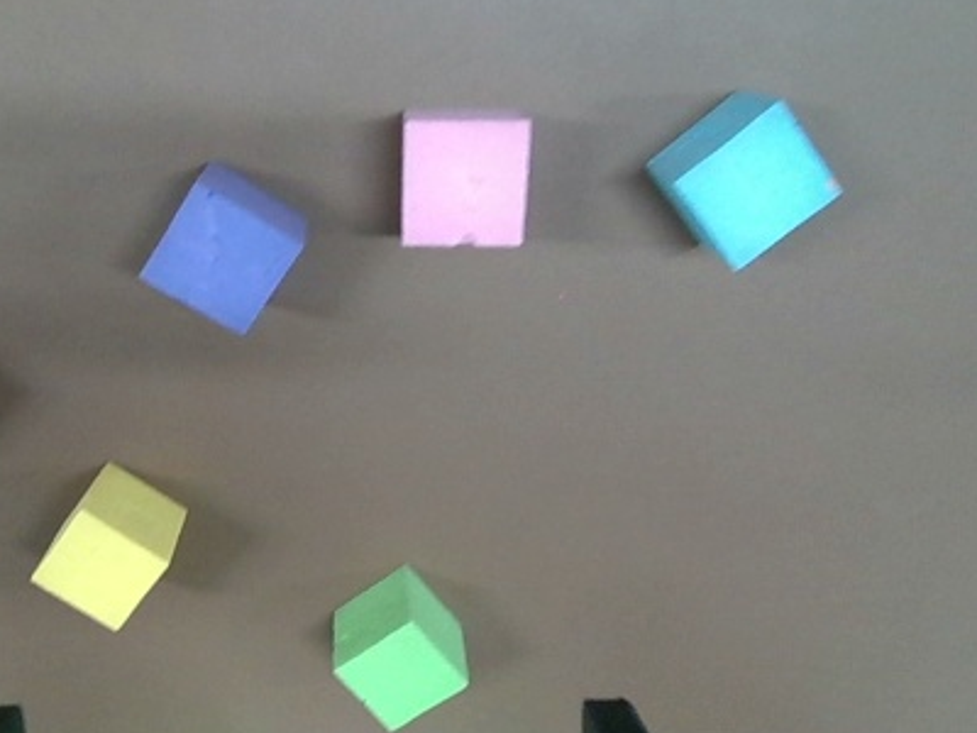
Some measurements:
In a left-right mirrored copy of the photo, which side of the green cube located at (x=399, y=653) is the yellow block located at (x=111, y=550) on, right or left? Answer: right
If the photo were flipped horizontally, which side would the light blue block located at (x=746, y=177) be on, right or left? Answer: left
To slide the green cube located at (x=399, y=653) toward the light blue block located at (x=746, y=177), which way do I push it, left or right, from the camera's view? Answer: right
